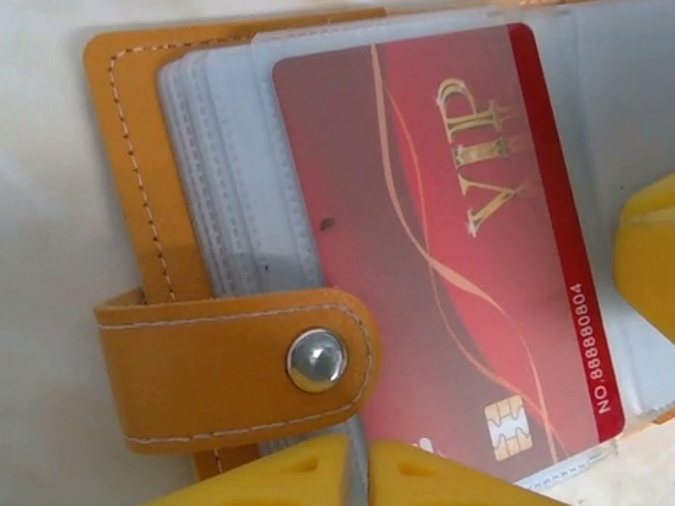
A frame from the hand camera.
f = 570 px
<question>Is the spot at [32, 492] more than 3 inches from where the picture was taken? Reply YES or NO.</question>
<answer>YES</answer>
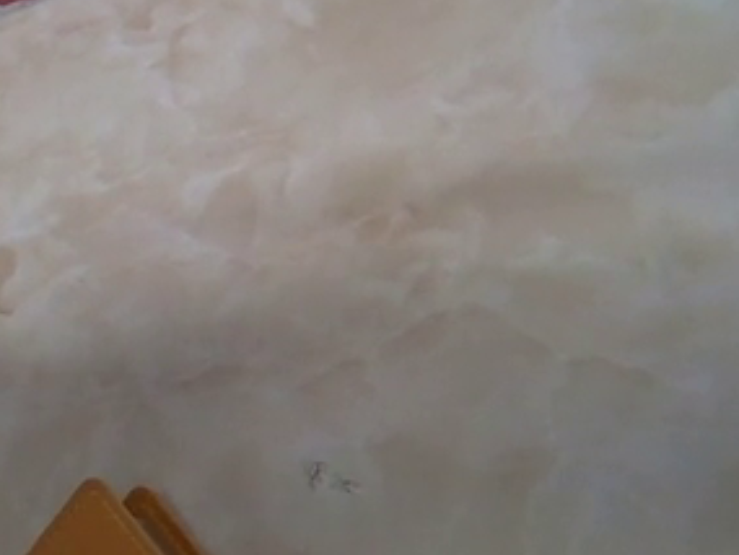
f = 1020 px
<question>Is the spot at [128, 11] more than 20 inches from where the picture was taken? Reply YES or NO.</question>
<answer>NO</answer>
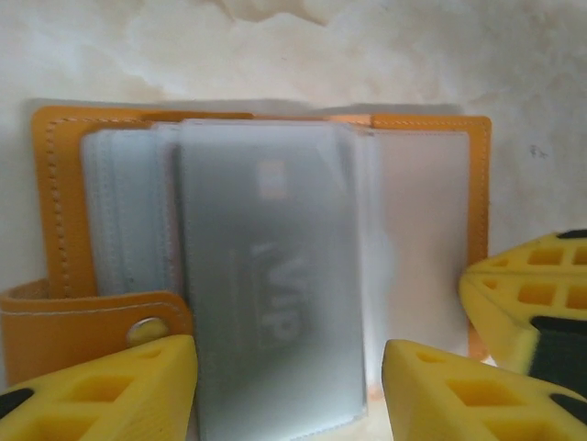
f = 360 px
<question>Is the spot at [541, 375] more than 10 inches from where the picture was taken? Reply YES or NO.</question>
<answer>NO</answer>
